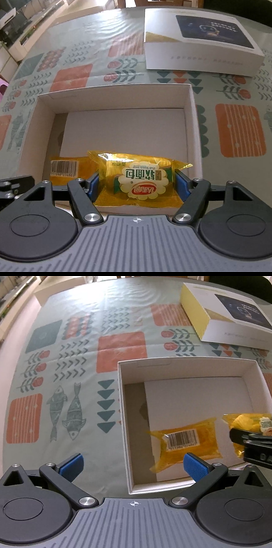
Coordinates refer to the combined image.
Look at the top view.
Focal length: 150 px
Q1. depth check: the spot at pixel (102, 82) beyond the spot at pixel (159, 150)? Write 1 for yes and 0 for no.
A1. 1

Q2. So how far away from us is the spot at pixel (57, 166) in this picture?
A2. Around 20 centimetres

Q3. Relative to the camera, is the spot at pixel (94, 119) nearer than the spot at pixel (84, 90)? Write 1 for yes and 0 for no.
A3. 0

Q4. I'd like the distance from the camera to the spot at pixel (234, 165).
A4. Around 21 centimetres

Q5. From where this photo was taken, how far away is the spot at pixel (78, 131)?
A5. Around 26 centimetres

Q6. Estimate the true distance between the spot at pixel (78, 131) and the spot at pixel (234, 165).
A6. Around 27 centimetres

